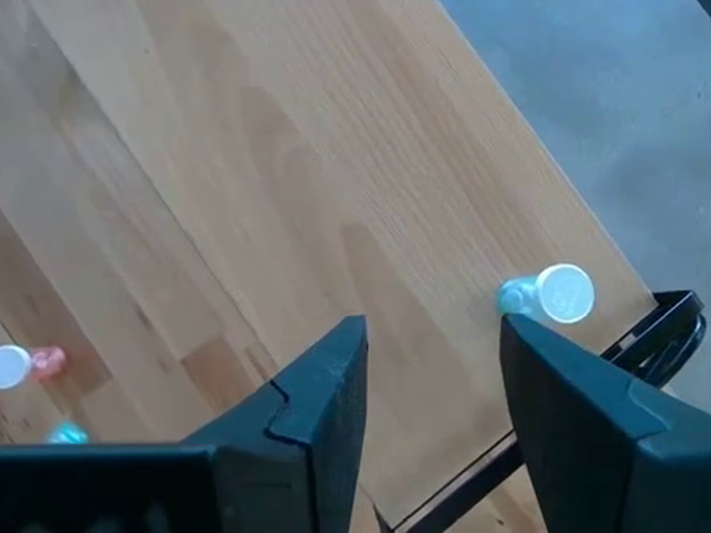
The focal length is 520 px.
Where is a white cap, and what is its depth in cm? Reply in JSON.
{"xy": [5, 371], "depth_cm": 31.9}
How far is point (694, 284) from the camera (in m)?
1.356
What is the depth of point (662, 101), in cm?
142.6
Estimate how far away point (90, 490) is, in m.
0.036
